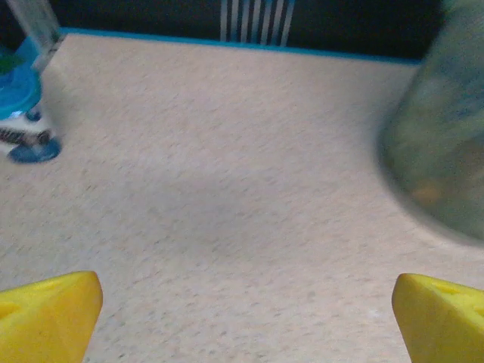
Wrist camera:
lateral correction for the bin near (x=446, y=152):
7.8 inches right
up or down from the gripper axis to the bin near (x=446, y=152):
down
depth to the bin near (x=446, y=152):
11.5 inches
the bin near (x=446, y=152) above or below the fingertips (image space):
above
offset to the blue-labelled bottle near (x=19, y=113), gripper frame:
8.8 inches left, 0.1 inches up, 8.4 inches forward
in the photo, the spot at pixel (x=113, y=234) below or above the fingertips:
above
